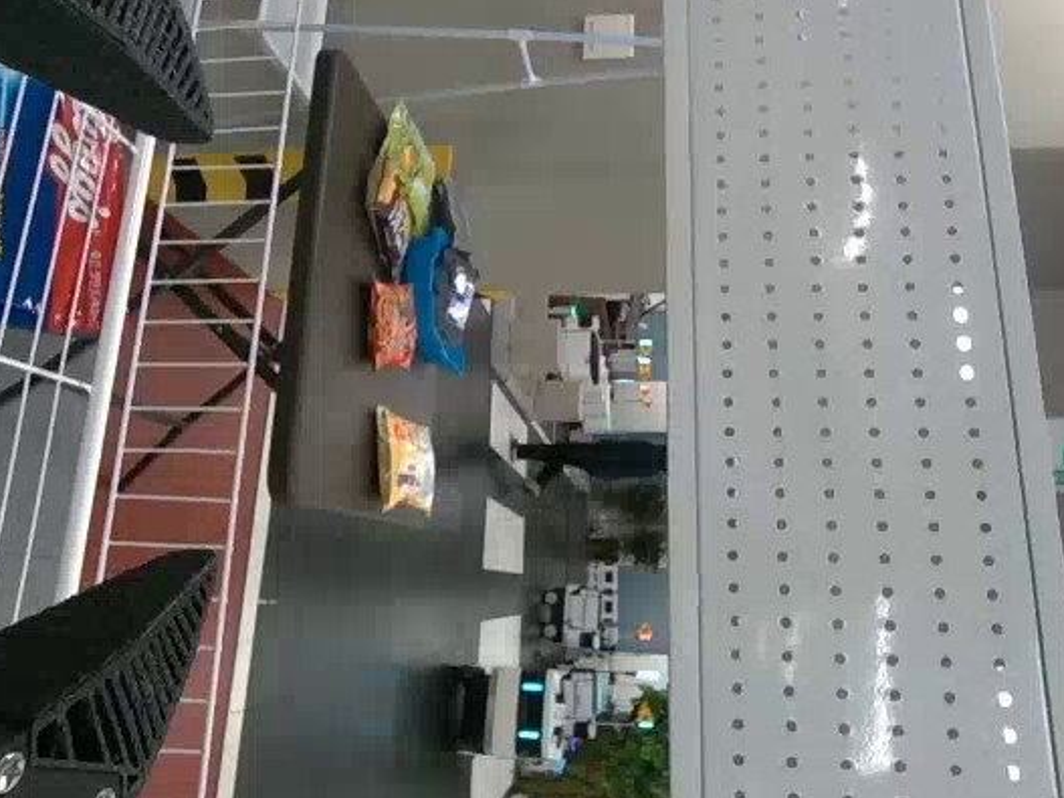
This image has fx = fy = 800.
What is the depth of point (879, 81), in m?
0.467
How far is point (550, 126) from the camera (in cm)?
182.8
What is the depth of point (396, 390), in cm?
157.6
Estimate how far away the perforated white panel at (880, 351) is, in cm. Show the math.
Actual span ≈ 19.3 cm
Edge pixels: (668, 362), (1037, 344)
Apparent span = √((1037 − 668)² + (362 − 344)²) = 369 px
Depth = focal length × actual span ÷ apparent span = 800 × 19.3 ÷ 369 = 41.8 cm
